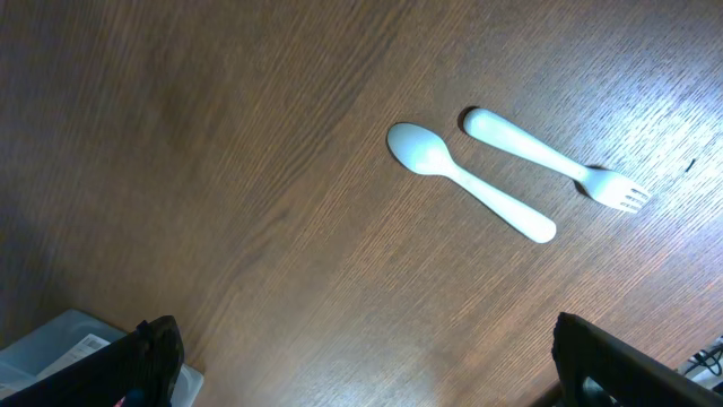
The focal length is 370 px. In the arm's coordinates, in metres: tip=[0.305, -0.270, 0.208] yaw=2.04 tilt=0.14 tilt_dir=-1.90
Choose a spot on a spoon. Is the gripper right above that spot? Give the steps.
Spoon: at (418, 146)
Spot straight below the gripper: (385, 159)
Error right in the image: about 0.026 m
Error up in the image: about 0.013 m
Image right, in the arm's axes = (cos(yaw), sin(yaw)) = (cos(2.04), sin(2.04)) = (-0.452, 0.892)
Image up, in the arm's axes = (-sin(yaw), cos(yaw)) = (-0.892, -0.452)
Move = error right * image right + error up * image up = 0.026 * (-0.452, 0.892) + 0.013 * (-0.892, -0.452) = (-0.023, 0.017) m
Goal = tip + move = (0.305, -0.270) + (-0.023, 0.017) = (0.282, -0.253) m
Distance to move = sqrt((-0.023)^2 + 0.017^2) = 0.029 m
Lined up (within 0.02 m)? 0.029 >= 0.02, so no
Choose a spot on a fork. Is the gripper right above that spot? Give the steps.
Fork: at (613, 190)
Spot straight below the gripper: (385, 159)
Error right in the image: about 0.176 m
Error up in the image: about -0.016 m
Image right, in the arm's axes = (cos(yaw), sin(yaw)) = (cos(2.04), sin(2.04)) = (-0.452, 0.892)
Image up, in the arm's axes = (-sin(yaw), cos(yaw)) = (-0.892, -0.452)
Move = error right * image right + error up * image up = 0.176 * (-0.452, 0.892) + (-0.016) * (-0.892, -0.452) = (-0.065, 0.164) m
Goal = tip + move = (0.305, -0.270) + (-0.065, 0.164) = (0.240, -0.106) m
Distance to move = sqrt((-0.065)^2 + 0.164^2) = 0.176 m
Lined up (within 0.02 m)? 0.176 >= 0.02, so no
